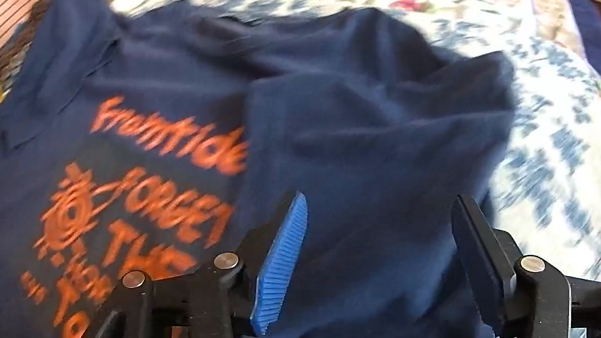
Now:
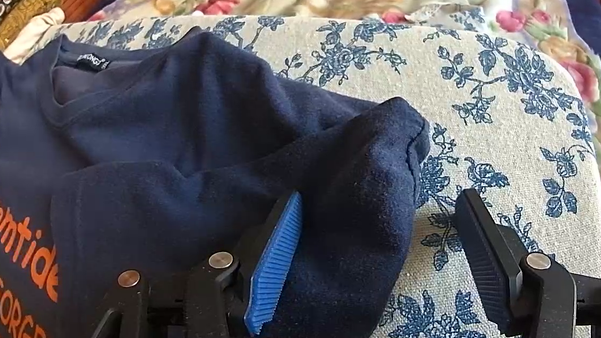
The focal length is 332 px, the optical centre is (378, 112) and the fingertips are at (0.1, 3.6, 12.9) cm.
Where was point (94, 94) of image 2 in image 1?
[267, 34]
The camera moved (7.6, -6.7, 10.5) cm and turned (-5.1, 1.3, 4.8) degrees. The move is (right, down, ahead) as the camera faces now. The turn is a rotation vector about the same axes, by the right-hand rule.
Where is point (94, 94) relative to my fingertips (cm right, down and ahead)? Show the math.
In image 1: (267, 34)
Lens distortion: too large to triangulate
Depth by eye ~ 14.3 cm
Right of the camera ~ -16.9 cm
Down from the camera ~ -1.1 cm
From the fingertips = (right, down, depth) - fingertips = (-16.9, -1.1, 14.3) - (0.1, 3.6, 12.9) = (-17.0, -4.7, 1.4) cm
If I closed now, would that point be between the fingertips? no
